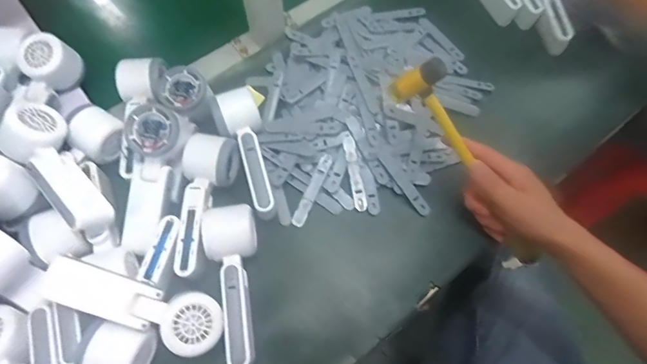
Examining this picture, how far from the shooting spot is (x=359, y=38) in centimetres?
58.9

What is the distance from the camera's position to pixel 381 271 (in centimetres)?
47.7

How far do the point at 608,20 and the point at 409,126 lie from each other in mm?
376

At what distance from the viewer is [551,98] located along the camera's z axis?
72.7 centimetres

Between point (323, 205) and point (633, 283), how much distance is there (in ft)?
1.099

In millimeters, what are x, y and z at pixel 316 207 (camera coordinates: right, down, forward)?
(-8, 31, 500)

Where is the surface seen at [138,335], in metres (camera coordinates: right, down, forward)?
(-0.179, 0.149, 0.401)

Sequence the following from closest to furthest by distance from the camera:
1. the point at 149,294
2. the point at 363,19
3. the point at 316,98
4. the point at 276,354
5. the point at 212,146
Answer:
the point at 149,294, the point at 276,354, the point at 212,146, the point at 316,98, the point at 363,19

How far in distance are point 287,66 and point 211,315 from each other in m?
0.339

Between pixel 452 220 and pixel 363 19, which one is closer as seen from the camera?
pixel 452 220

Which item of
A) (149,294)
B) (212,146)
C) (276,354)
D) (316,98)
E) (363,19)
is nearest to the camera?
(149,294)

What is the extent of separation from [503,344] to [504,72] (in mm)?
454

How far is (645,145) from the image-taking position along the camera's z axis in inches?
32.73

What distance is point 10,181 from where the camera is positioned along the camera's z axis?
0.416 meters

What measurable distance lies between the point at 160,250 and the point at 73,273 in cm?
8.2

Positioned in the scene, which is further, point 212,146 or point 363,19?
point 363,19

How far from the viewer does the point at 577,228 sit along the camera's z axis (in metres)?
0.438

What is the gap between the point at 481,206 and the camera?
1.520 feet

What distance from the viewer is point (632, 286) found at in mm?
424

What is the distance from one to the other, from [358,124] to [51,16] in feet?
2.436

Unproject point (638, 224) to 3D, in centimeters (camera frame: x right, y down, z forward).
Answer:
(81.9, 11.0, 107.3)

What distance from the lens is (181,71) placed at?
0.512m
